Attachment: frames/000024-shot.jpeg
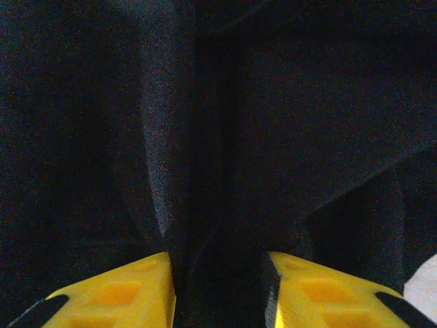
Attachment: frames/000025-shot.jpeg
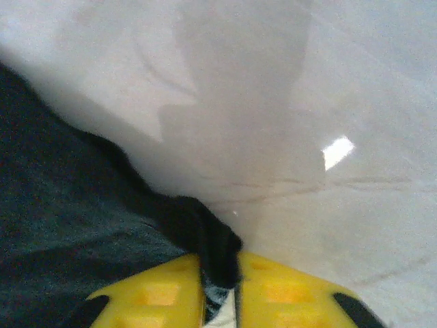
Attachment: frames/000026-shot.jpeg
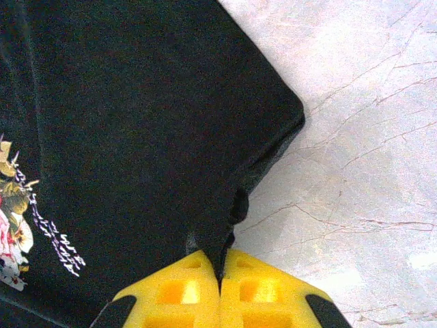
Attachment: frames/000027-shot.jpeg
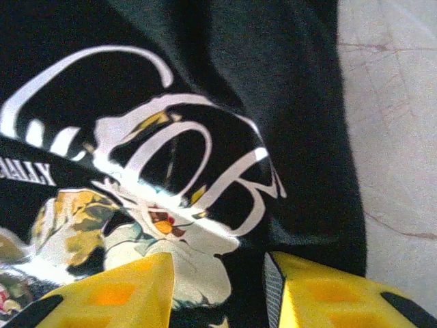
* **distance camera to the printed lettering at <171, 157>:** 89 mm
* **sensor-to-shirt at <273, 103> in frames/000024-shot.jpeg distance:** 104 mm
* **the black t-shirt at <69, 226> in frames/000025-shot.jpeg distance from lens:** 84 mm
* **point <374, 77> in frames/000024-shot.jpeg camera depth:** 104 mm
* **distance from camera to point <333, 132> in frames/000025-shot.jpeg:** 71 mm
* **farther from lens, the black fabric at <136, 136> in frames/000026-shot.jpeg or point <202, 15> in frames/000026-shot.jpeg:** the black fabric at <136, 136> in frames/000026-shot.jpeg
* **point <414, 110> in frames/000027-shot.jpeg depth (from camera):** 70 mm
